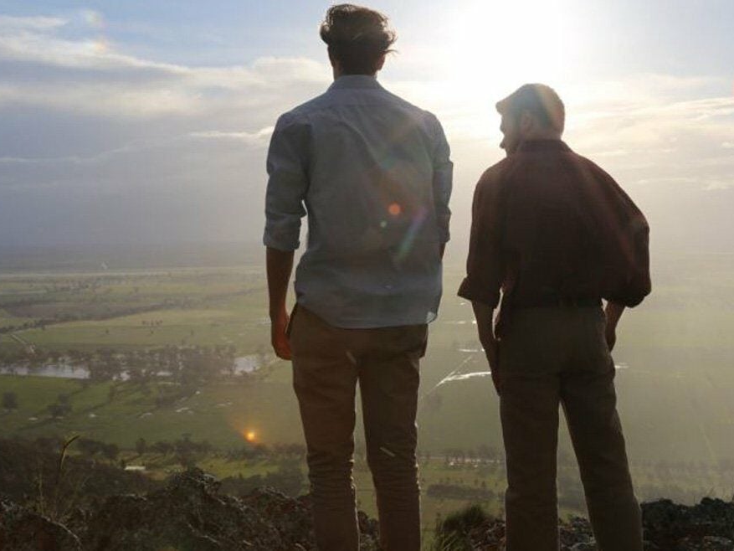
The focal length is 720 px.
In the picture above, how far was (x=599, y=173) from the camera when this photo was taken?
3503 millimetres

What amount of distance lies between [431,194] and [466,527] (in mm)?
2731

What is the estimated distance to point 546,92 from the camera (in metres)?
3.48

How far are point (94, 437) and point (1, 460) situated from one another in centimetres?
4392

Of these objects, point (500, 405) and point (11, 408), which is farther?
point (11, 408)

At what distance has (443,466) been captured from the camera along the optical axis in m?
45.6

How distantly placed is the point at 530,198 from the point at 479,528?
2616 mm

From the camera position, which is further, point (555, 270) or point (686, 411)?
point (686, 411)

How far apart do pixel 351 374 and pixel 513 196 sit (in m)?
1.12

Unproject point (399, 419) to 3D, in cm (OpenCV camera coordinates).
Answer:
(15, 65, 322)

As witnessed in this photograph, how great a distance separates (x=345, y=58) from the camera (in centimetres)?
329

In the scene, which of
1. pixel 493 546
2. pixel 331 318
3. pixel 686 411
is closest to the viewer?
pixel 331 318

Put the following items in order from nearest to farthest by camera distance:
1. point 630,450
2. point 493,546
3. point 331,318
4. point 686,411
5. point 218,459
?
1. point 331,318
2. point 493,546
3. point 218,459
4. point 630,450
5. point 686,411

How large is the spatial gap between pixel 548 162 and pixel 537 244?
1.35 ft

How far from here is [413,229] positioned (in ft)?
10.7

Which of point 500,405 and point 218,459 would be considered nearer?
point 500,405

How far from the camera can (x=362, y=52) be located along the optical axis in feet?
10.7

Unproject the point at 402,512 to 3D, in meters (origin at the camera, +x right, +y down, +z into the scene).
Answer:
(0.16, 1.07, 3.25)

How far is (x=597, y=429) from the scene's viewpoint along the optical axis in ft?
11.0

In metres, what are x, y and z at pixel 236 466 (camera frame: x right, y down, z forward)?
(-7.50, 10.94, 41.03)

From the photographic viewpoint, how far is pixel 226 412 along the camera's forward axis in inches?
2536

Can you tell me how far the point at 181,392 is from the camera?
73397mm

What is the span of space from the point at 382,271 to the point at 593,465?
1.37m
